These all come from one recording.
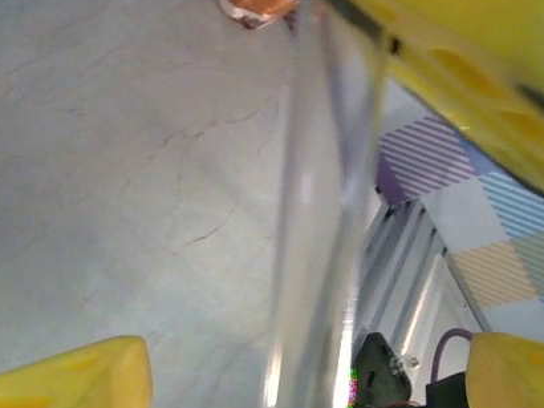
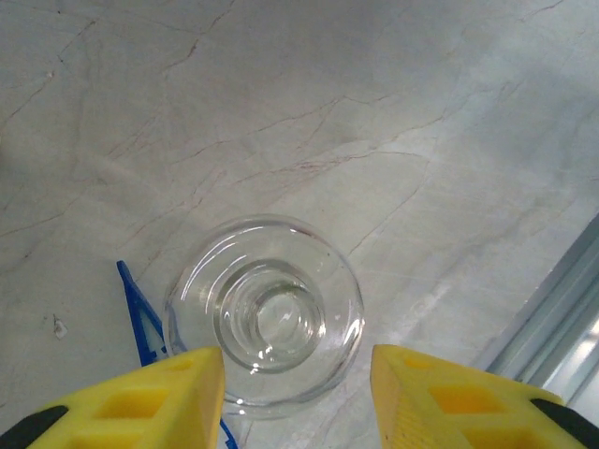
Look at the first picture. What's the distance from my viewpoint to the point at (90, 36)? 0.322 metres.
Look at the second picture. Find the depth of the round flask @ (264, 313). 0.182 metres.
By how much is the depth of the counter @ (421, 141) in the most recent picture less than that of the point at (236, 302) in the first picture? 0.137 metres.
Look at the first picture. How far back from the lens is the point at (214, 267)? 0.349 metres.
